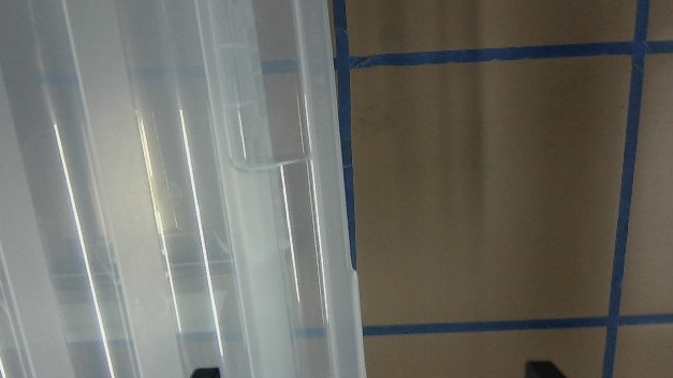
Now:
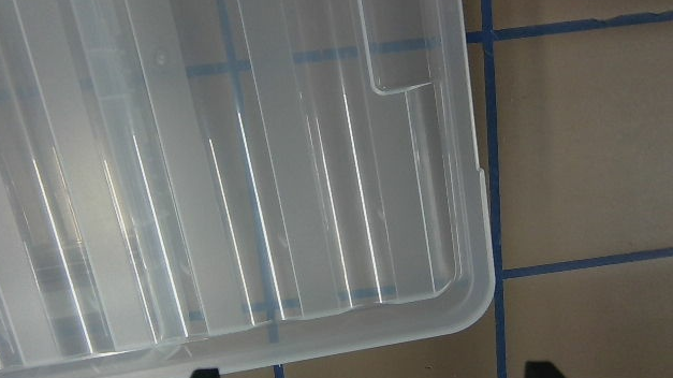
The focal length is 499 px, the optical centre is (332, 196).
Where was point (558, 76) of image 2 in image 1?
out of view
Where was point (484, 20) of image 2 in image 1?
[638, 30]
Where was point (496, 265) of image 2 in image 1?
[612, 309]
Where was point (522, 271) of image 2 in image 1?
[640, 317]
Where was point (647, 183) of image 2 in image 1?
out of view
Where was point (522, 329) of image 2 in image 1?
out of view
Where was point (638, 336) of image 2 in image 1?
out of view
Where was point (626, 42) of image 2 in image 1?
out of view
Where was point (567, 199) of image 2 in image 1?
out of view
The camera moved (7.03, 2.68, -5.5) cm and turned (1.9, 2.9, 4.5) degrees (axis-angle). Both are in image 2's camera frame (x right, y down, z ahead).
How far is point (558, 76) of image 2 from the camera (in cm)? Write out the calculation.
In image 1: out of view, so can't triangulate
Estimated depth ≈ 48.0 cm
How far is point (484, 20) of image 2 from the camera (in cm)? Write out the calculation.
In image 1: (638, 30)
Lens distortion: small
With the camera's turn undone = (638, 30) rotated by (-1.9, -2.9, -4.5) degrees = (589, 31)
Disparity in x = 589 - 484 = 105 px
Pixels from centre = 589 - 332 = 257 px
Depth = (focal length × move right - pixels from centre × move ahead) / disparity = (499 × 7.03 - 257 × (-5.5)) / 105 = (3507.97 - (-1413.5)) / 105 = 4921.47 / 105 = 46.9 cm
